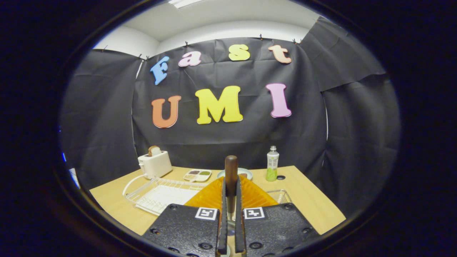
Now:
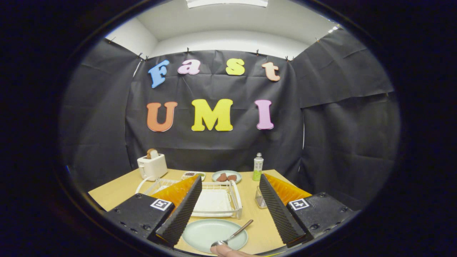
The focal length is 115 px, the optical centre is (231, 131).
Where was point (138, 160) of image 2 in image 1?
[139, 158]
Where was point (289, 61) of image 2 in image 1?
[297, 44]
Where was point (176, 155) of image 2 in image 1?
[183, 151]
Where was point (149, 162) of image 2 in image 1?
[148, 160]
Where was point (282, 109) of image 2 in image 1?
[300, 93]
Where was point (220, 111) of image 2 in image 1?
[227, 99]
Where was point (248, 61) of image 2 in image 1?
[252, 46]
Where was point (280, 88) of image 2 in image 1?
[294, 71]
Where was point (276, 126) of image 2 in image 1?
[295, 114]
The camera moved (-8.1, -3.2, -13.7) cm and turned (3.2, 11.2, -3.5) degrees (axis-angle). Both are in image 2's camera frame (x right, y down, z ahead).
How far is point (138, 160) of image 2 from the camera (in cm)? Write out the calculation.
Match in image 1: (139, 158)
Lens distortion: too large to triangulate
Estimated depth ≈ 51.4 cm
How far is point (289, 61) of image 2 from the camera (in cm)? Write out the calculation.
Match in image 1: (297, 44)
Lens distortion: too large to triangulate
Estimated depth ≈ 104.3 cm
